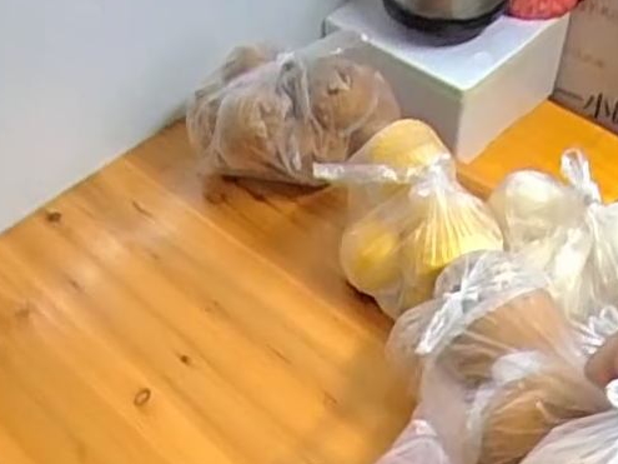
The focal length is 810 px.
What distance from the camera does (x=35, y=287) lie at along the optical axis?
3.045 ft

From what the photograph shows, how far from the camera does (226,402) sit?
2.695 feet

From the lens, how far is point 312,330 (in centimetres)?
87.6

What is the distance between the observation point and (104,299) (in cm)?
92.5

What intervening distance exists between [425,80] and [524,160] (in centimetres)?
20.4

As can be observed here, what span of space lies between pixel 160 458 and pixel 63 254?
31.2cm

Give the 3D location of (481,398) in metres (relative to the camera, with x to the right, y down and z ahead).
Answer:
(0.095, 0.091, 0.448)

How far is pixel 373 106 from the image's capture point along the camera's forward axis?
0.938 meters

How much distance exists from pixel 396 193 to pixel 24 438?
1.453ft

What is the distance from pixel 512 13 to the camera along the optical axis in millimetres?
1099

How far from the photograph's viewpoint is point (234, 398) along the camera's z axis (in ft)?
2.713

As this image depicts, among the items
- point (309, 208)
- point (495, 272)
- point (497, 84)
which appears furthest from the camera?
point (497, 84)

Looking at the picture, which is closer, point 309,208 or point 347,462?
point 347,462

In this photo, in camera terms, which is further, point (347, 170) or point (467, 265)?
point (347, 170)

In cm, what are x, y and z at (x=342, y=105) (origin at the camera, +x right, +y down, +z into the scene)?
(3.8, -14.4, 92.9)

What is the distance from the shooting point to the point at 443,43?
44.08 inches

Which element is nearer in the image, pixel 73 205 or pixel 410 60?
pixel 73 205

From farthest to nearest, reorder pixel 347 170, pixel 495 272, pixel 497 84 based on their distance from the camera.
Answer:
pixel 497 84 → pixel 347 170 → pixel 495 272

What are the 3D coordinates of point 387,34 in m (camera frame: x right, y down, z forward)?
(0.103, -0.259, 1.068)

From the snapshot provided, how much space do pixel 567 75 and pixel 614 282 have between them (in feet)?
1.797

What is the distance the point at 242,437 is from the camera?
2.613 feet

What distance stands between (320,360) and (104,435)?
0.229 meters

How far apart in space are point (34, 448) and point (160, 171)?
404mm
